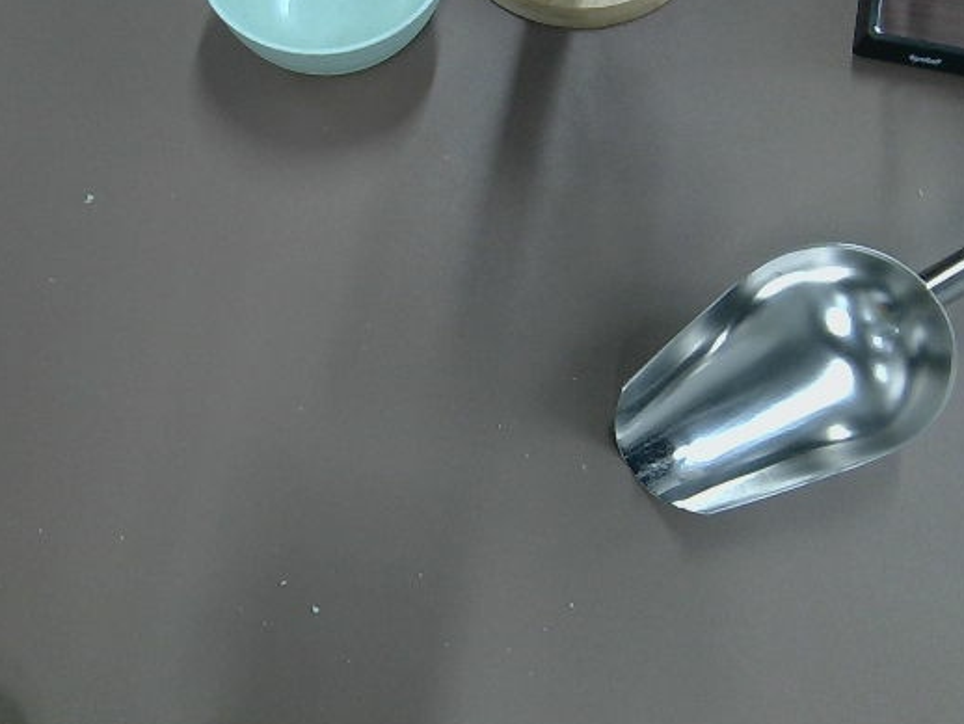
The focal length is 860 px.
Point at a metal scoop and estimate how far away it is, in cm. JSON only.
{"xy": [816, 365], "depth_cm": 39.1}
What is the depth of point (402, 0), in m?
0.48
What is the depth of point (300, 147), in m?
0.47
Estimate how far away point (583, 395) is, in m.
0.42
